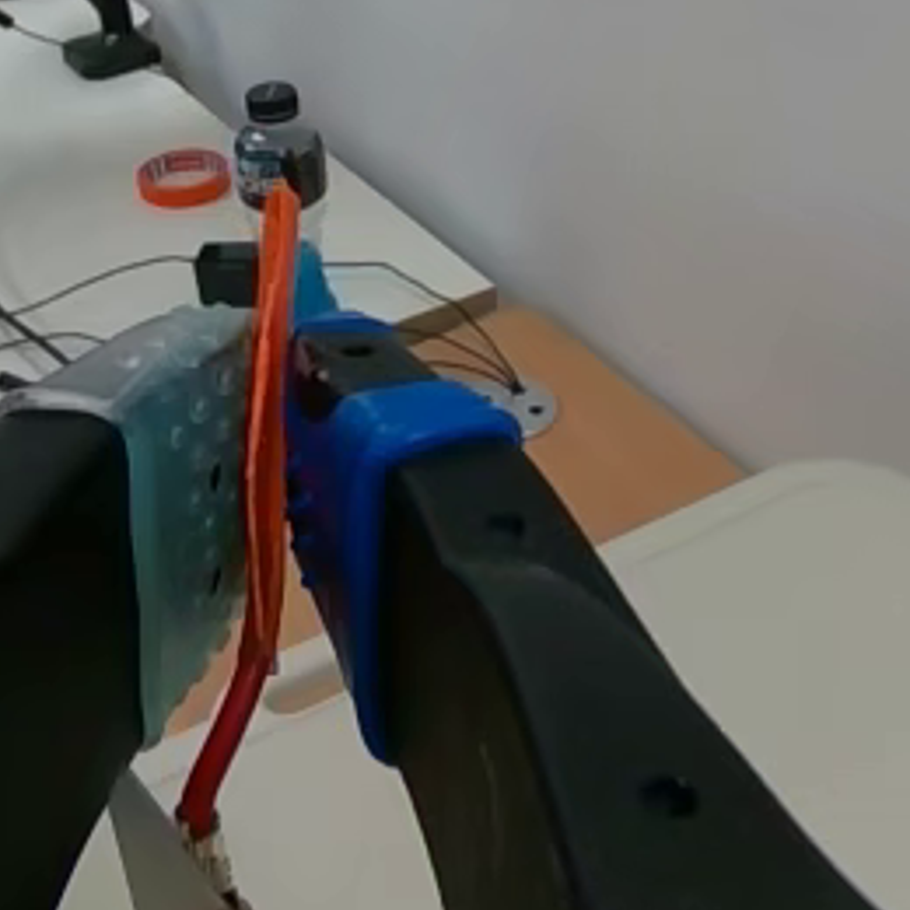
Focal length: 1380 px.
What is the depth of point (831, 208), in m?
0.824
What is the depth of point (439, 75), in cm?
119.1
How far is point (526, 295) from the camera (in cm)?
118.8
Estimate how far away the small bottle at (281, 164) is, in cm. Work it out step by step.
Actual size ≈ 6.9 cm
Edge pixels: (236, 164), (327, 164)
Size in the image = 327 − 236 = 91 px
Distance = focal length × actual size / size in the image = 1380 × 6.9 / 91 = 104.6 cm
